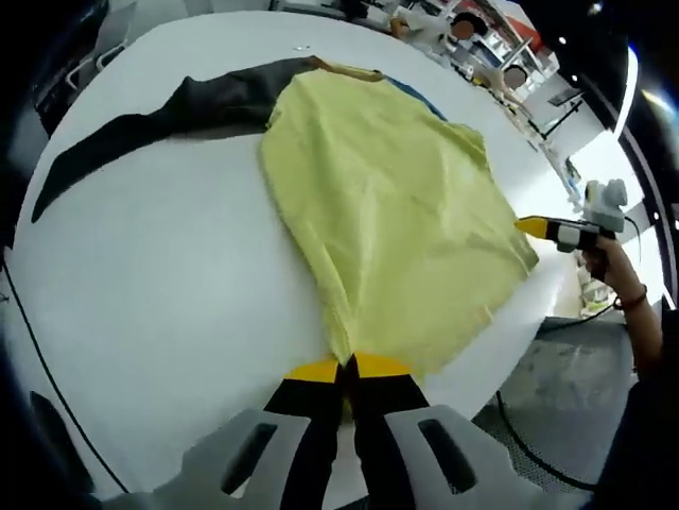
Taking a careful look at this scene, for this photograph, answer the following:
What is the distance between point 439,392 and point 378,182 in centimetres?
17.9

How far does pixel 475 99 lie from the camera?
1.974ft

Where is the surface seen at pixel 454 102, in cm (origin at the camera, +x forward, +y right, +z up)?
(42.1, 27.6, 38.2)

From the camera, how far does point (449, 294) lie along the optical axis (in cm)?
17.0

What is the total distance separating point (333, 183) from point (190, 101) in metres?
0.169

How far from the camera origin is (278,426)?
0.167 feet

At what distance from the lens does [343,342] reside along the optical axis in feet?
0.408

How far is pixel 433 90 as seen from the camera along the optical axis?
0.395 metres

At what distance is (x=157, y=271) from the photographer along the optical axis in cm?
10.3

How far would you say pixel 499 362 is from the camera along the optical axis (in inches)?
6.59

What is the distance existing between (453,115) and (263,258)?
0.463 meters

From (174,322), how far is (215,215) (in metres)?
0.073

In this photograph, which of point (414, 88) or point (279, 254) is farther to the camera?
point (414, 88)

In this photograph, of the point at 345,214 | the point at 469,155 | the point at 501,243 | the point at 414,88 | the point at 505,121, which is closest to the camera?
the point at 345,214

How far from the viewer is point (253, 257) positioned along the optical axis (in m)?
0.129

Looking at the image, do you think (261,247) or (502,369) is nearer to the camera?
(261,247)

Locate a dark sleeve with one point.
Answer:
(158,112)

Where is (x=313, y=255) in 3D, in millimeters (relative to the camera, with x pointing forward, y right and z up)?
(140, -20, 0)
